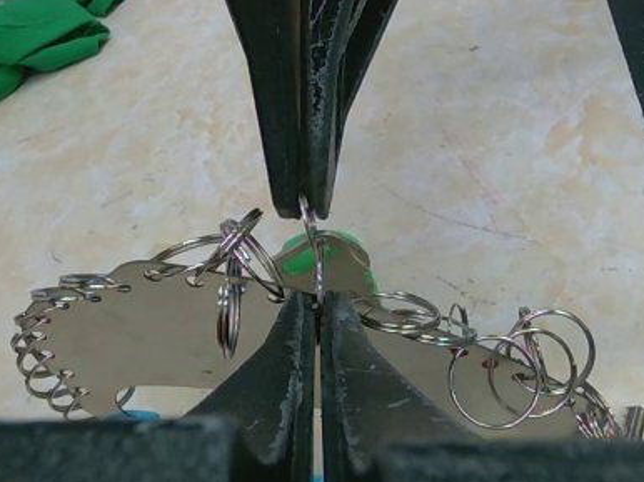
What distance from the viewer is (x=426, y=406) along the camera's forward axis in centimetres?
8.5

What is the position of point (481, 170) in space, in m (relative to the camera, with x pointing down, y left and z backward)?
(-0.038, -0.086, -0.351)

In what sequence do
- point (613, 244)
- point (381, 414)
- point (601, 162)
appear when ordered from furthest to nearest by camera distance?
point (601, 162) → point (613, 244) → point (381, 414)

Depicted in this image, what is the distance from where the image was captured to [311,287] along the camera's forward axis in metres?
0.16

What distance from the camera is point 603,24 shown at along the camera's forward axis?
15.63 inches

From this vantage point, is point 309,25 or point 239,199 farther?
point 239,199

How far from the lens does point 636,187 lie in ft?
1.02

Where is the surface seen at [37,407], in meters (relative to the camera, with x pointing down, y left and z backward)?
(0.088, 0.151, -0.345)

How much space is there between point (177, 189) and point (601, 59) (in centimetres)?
27.4

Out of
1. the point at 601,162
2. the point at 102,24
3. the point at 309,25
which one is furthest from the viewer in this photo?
the point at 102,24

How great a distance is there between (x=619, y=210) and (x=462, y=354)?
0.611ft

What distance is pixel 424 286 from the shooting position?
31.4 cm

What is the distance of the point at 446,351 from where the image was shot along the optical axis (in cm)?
15.5

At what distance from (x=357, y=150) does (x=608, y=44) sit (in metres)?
0.16

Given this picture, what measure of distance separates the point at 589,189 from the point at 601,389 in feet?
0.35

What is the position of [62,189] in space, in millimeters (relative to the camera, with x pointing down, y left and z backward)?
(-38, 191, -477)

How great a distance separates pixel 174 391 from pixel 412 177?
17.0 cm

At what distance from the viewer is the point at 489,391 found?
0.542ft

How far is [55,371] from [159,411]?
15.3cm

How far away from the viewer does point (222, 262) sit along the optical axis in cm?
14.7

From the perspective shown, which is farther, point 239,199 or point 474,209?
point 239,199

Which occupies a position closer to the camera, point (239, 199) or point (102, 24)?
point (239, 199)

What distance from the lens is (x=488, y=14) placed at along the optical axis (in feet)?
1.46
